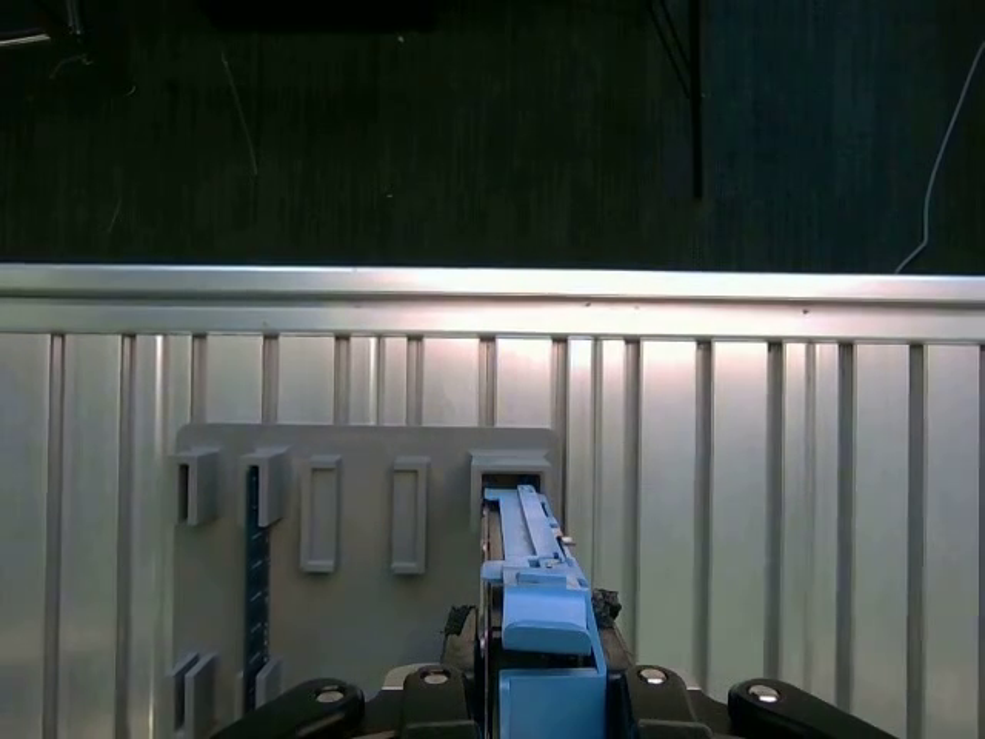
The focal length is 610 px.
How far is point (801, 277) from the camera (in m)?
0.333
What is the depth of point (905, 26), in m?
1.155
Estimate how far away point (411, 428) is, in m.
0.324
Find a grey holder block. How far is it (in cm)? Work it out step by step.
Location: (408, 514)
Endpoints: (407, 573), (411, 458)
Size in the image = √((411 - 407)² + (573 - 458)²) = 115 px
Real size ≈ 6.0 cm
Distance = focal length × real size / size in the image = 610 × 6.0 / 115 = 31.8 cm
